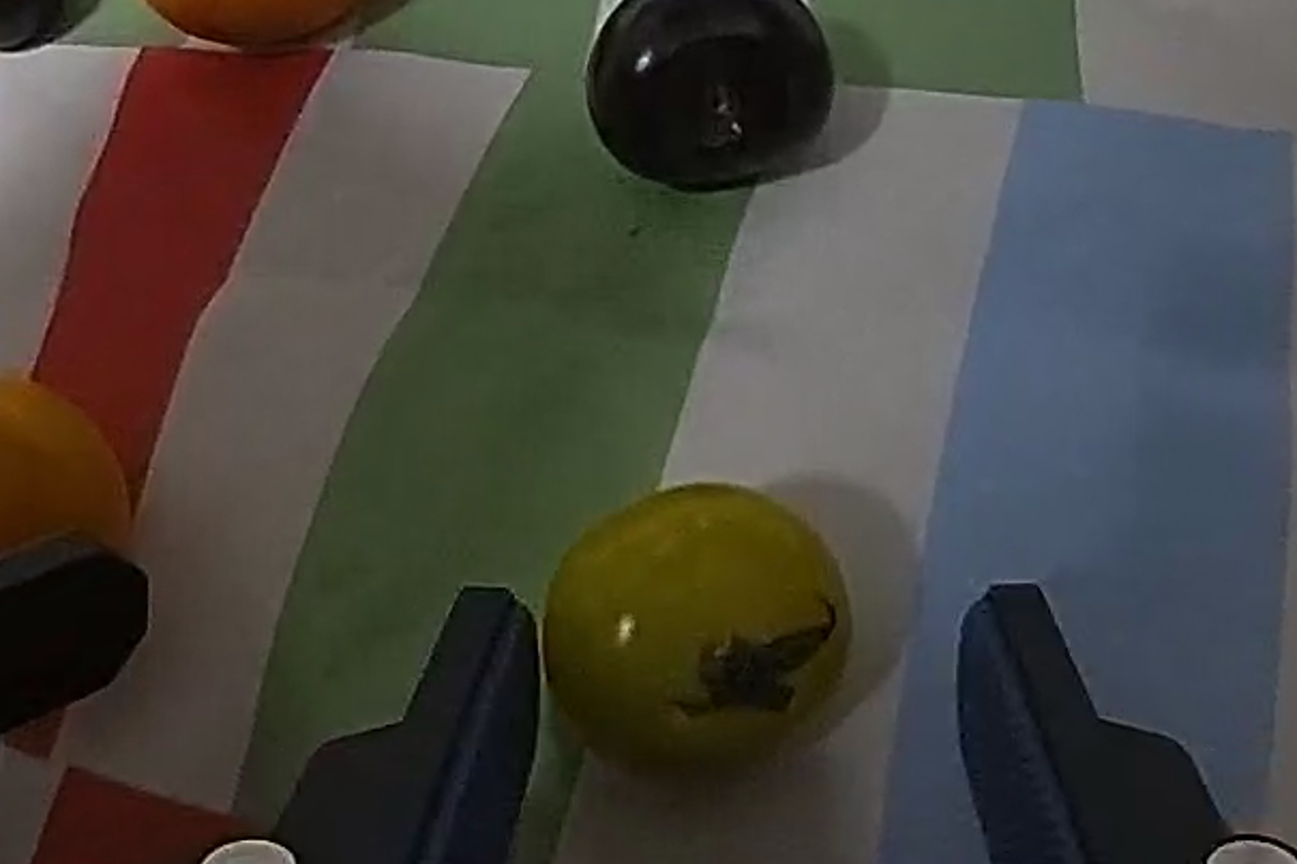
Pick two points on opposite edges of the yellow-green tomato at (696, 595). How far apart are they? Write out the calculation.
Real size ≈ 2.6 cm
Edge pixels: (696, 485), (696, 766)
Size in the image = 766 − 485 = 281 px
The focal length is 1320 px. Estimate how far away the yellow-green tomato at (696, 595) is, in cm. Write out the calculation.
Depth = focal length × real size ÷ size in the image = 1320 × 2.6 ÷ 281 = 12.2 cm
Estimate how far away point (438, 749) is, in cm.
9.2
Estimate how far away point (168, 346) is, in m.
0.163
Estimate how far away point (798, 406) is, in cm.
15.2
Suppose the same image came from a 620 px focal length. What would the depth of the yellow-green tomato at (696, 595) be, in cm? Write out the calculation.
Depth = focal length × real size ÷ size in the image = 620 × 2.6 ÷ 281 = 5.7 cm
